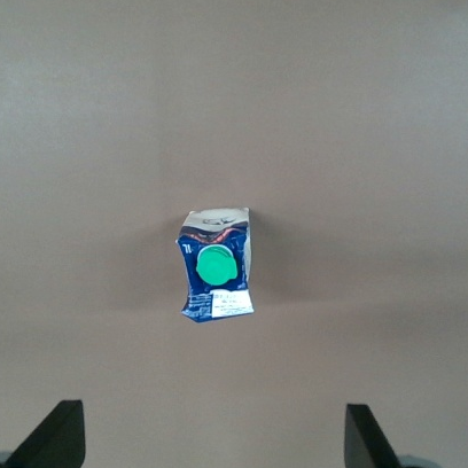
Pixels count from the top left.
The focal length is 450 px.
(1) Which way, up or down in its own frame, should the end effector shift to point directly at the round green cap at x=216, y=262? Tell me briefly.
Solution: You'd move up.
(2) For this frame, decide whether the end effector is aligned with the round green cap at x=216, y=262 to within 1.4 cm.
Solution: No
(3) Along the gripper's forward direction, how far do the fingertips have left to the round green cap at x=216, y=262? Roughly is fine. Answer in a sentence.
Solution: Along the tool axis, the round green cap at x=216, y=262 sits beyond the tool tip by 0.22 m.
